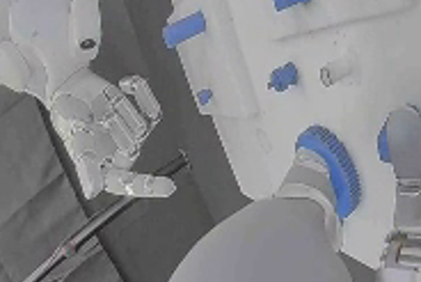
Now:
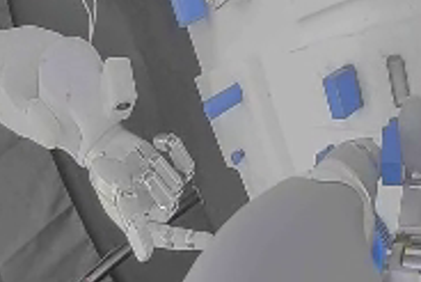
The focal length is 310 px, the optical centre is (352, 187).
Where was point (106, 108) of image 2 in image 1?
[71, 47]
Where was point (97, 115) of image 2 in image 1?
[63, 55]
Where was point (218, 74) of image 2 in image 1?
[185, 5]
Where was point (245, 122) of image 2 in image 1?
[210, 54]
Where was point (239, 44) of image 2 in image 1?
out of view
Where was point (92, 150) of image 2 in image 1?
[58, 91]
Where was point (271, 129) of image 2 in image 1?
[233, 55]
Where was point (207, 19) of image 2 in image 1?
out of view
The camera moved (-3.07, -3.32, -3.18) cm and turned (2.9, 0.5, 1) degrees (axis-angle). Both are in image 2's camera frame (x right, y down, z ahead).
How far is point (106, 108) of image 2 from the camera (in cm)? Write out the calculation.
Same point in image 1: (71, 47)
Lens distortion: too large to triangulate
Depth: about 27.0 cm
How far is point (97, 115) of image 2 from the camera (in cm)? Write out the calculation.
Same point in image 1: (63, 55)
Lens distortion: too large to triangulate
Depth: about 26.8 cm
